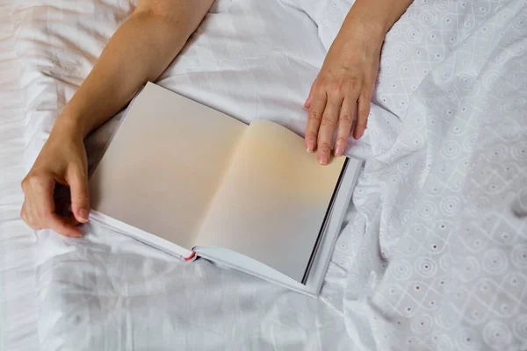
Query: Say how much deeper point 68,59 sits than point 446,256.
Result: 29.0cm.
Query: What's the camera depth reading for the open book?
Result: 106.2cm.
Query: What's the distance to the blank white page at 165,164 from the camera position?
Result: 108.2cm.
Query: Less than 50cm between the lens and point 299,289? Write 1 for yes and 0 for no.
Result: 0
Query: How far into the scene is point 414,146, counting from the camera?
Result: 105.5cm.
